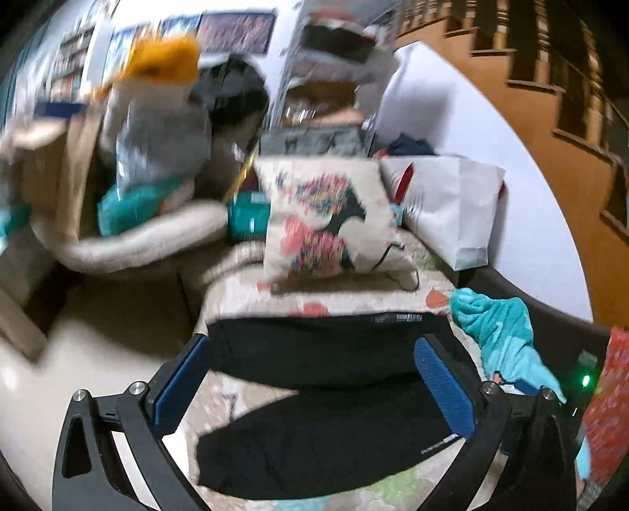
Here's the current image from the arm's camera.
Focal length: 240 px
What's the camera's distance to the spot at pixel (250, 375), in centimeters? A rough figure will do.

About 34 centimeters.

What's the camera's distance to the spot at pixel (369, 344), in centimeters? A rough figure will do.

About 43 centimeters.

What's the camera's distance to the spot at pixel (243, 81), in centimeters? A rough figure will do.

About 77 centimeters.

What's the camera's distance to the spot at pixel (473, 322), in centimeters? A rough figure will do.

About 49 centimeters.

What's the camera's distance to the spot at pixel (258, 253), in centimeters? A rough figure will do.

About 57 centimeters.

